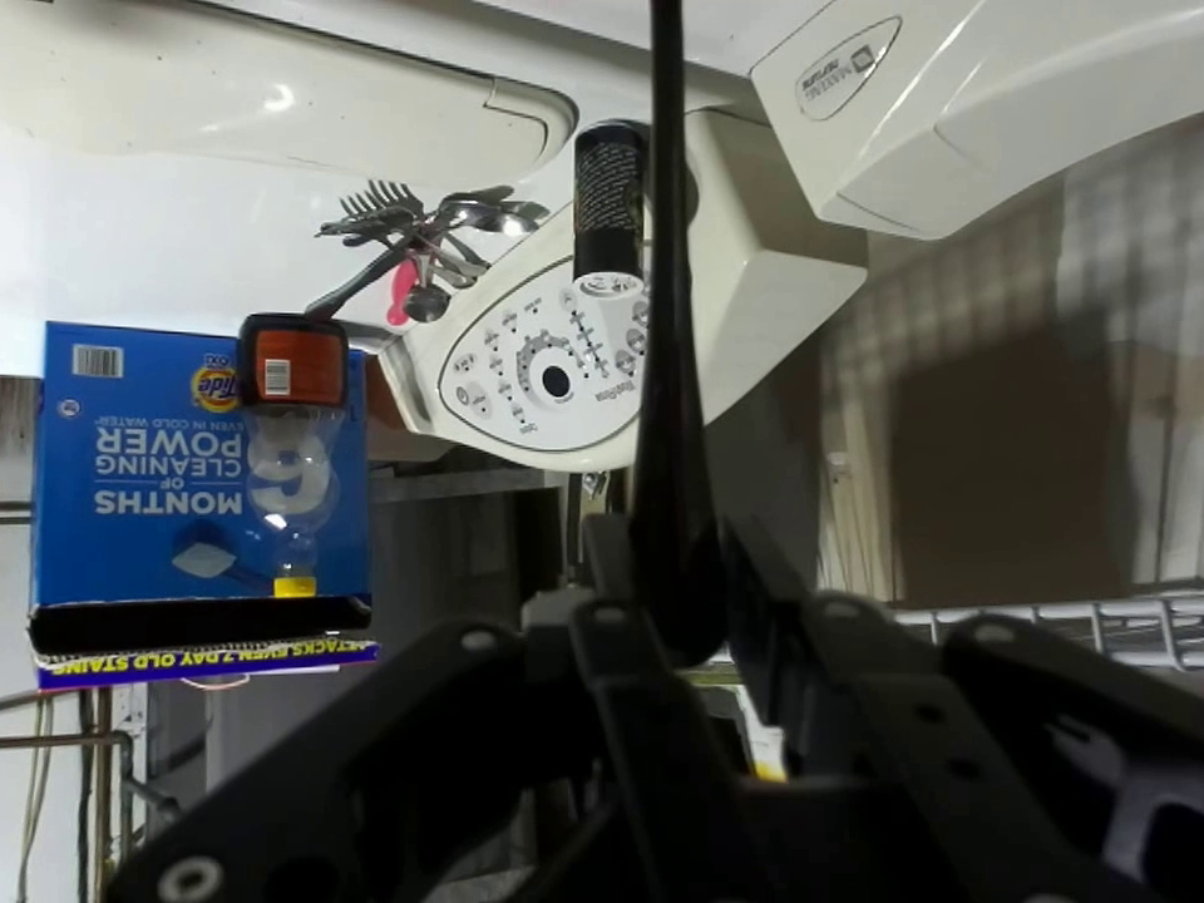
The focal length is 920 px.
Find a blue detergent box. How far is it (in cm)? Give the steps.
Position in the image: (198, 516)
Opposite edges: (189, 335), (204, 675)
Size in the image = √((204 - 189)² + (675 - 335)²) = 340 px
True size ≈ 31.5 cm
Depth = focal length · true size / size in the image = 920 · 31.5 / 340 = 85.2 cm
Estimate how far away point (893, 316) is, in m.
0.871
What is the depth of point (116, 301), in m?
0.788
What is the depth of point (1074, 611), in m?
0.367
